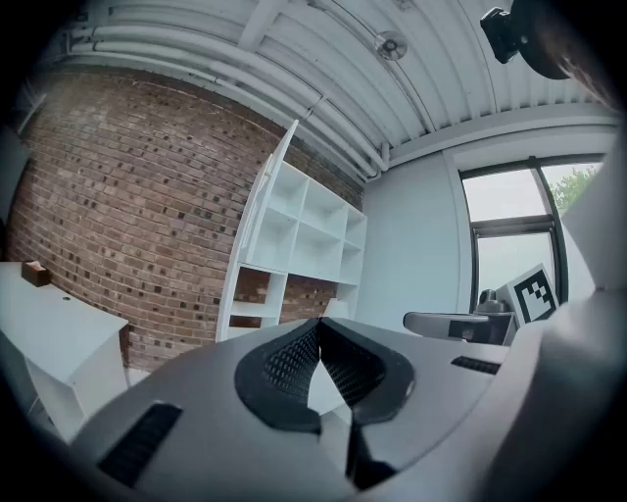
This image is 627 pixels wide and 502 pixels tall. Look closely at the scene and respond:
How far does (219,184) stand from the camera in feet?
2.793

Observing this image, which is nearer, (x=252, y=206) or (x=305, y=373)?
(x=305, y=373)

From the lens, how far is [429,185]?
1279mm

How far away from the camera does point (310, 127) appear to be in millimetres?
1165

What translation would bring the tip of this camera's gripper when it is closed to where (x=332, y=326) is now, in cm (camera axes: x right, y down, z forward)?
(0.4, -0.1, -1.7)

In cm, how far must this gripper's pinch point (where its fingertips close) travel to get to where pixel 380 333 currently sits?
4.4

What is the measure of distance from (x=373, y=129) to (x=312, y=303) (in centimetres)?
200.4

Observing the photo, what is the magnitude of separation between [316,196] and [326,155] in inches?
28.81

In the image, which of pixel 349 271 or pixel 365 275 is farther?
pixel 365 275

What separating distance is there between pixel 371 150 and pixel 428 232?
0.969 meters

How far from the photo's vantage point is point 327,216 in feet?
4.355

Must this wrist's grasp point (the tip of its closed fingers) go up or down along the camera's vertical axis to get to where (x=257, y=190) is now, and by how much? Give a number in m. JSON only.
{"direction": "up", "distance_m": 0.367}

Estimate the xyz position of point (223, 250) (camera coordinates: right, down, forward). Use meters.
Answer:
(-0.590, 0.008, 0.869)

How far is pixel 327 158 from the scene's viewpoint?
1510 mm

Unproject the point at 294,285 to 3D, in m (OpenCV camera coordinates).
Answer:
(-0.169, 0.300, 1.184)

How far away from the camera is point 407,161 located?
151.8cm

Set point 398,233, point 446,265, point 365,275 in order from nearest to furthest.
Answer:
point 446,265, point 398,233, point 365,275

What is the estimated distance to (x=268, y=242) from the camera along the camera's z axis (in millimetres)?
981

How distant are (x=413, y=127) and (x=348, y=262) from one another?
1.684 metres

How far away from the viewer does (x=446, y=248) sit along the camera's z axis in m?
1.070

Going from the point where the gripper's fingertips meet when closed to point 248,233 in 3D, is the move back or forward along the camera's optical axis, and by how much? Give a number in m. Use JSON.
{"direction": "forward", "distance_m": 0.547}

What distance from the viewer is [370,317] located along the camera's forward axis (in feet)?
4.585

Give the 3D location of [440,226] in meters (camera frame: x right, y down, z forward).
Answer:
(1.182, -0.211, 1.142)

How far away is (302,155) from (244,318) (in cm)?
147.2

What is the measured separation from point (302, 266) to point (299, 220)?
1.359 ft

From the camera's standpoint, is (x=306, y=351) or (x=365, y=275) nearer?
(x=306, y=351)

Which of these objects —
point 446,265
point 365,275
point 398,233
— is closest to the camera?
point 446,265
